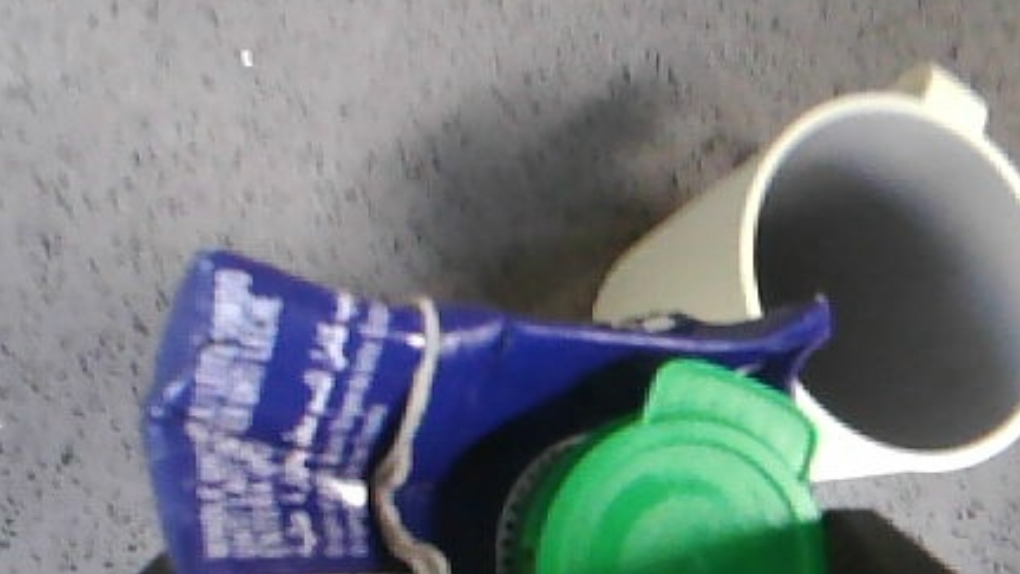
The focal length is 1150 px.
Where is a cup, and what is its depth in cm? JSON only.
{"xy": [881, 206], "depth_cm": 29.8}
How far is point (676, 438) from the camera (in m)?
0.104
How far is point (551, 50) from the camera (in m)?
0.359
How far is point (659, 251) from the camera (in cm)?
30.0
